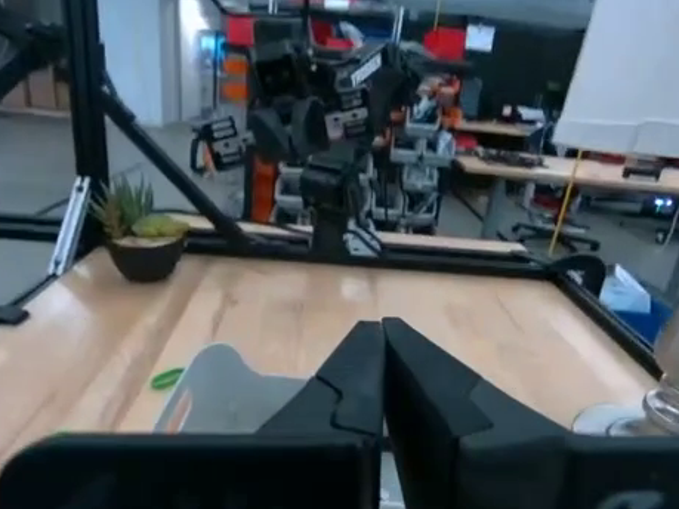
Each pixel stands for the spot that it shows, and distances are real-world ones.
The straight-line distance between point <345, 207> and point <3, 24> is 57.2 cm.
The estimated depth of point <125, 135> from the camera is 67.5 cm.
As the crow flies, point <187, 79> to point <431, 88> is 361.3 cm.
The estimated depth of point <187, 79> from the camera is 493.1 cm.
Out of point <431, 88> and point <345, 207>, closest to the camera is point <345, 207>.
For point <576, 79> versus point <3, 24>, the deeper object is point <3, 24>.
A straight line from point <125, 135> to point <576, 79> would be 59.0 cm long.
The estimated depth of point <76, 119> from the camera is 65.5 cm.
